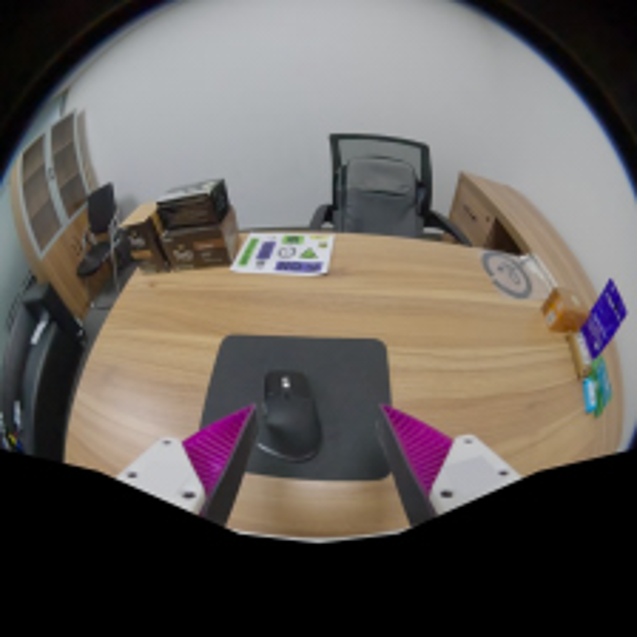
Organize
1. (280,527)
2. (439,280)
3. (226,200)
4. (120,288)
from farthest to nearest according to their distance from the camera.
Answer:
(120,288)
(439,280)
(226,200)
(280,527)

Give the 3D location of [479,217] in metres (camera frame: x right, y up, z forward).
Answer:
(0.731, 0.456, 0.892)

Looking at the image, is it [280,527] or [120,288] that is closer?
[280,527]

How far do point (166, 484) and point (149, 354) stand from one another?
0.39m

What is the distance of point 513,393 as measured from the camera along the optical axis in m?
0.30

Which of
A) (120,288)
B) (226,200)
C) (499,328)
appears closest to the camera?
(499,328)

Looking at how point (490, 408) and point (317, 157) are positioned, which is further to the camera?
point (317, 157)

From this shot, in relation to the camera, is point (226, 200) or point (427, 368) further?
point (226, 200)

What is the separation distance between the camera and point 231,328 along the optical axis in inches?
15.65

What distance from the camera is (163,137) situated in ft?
3.64

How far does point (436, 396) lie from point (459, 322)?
0.507 ft

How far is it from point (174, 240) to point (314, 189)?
53.37 inches

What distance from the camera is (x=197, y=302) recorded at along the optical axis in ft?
1.43

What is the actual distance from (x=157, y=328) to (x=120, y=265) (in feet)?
7.00

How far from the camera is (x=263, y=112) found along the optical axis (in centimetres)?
109.3

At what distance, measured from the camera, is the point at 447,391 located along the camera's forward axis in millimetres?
320

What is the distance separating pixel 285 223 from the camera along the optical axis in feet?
5.83

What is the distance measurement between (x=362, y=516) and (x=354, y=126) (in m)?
1.69

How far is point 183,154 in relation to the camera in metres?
1.27

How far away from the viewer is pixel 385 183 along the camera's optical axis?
791 millimetres

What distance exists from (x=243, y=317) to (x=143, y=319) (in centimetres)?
22.4

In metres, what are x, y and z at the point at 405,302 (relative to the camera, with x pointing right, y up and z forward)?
(0.154, 0.026, 0.426)

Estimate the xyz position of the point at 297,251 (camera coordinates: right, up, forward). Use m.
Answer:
(-0.046, 0.140, 0.519)
